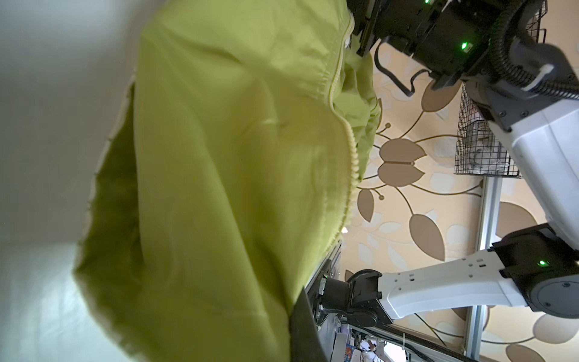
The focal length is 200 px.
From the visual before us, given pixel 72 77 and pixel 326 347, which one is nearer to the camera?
pixel 72 77

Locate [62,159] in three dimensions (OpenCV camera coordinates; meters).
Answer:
(-0.088, -0.008, 0.078)

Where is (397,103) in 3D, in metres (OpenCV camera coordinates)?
(0.363, -0.244, 0.674)

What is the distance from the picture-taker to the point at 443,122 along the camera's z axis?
0.623 m

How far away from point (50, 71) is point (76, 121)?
1.6 cm

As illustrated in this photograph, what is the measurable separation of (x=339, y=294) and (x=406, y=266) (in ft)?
1.269

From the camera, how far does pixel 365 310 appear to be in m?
0.385

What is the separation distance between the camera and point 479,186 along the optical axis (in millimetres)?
590

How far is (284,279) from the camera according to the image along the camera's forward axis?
7.4 centimetres

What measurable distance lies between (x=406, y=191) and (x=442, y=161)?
13.3 centimetres

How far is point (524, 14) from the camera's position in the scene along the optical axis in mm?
178

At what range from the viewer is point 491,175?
1.561 ft

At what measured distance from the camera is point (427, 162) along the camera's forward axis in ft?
2.116

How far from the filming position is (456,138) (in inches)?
24.03

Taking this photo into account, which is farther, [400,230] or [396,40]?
[400,230]

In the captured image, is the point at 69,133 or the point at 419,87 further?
the point at 419,87

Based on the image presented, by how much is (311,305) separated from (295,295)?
393mm
